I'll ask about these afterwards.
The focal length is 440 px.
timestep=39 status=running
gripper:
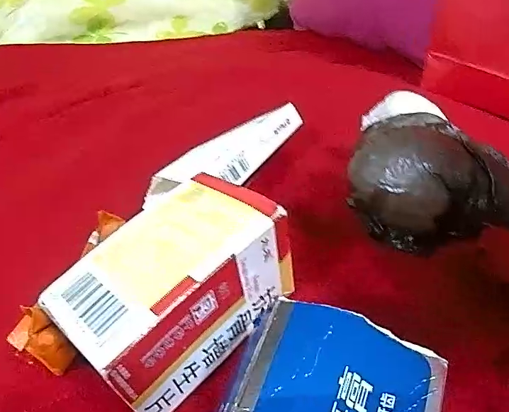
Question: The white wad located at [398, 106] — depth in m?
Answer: 0.229 meters

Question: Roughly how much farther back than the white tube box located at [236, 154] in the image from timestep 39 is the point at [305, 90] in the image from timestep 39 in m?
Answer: 0.151 meters

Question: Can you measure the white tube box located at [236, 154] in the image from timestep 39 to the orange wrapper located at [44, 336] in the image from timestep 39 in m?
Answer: 0.134 meters

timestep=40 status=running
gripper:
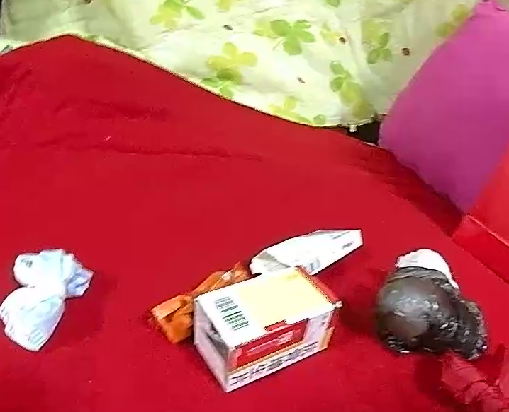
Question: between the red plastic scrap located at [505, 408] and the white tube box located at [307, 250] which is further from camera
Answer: The white tube box

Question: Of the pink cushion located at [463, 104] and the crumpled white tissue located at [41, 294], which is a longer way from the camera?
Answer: The pink cushion

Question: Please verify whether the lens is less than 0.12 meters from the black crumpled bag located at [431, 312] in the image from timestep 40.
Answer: Nope

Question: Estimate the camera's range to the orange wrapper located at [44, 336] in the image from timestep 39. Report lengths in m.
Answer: 0.151 meters

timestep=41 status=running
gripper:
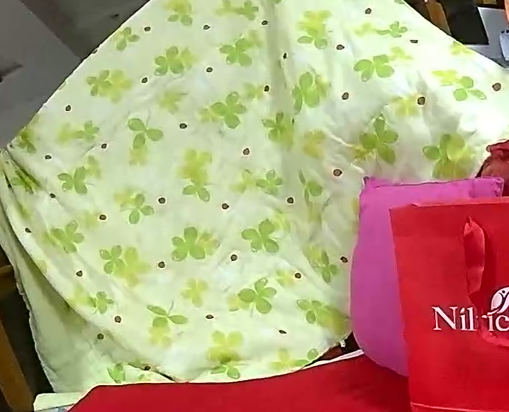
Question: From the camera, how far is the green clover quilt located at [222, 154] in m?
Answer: 1.226 meters

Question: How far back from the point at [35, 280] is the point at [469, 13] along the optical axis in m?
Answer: 0.236 meters

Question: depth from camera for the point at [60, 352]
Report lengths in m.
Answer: 1.152 meters

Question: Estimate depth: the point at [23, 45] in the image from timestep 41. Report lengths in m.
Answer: 3.245 meters

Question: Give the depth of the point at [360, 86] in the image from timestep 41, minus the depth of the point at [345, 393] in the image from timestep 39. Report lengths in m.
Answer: 0.817 meters

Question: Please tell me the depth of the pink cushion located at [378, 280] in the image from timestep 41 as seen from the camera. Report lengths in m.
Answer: 0.771 meters

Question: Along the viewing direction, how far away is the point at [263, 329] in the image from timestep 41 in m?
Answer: 1.065 meters

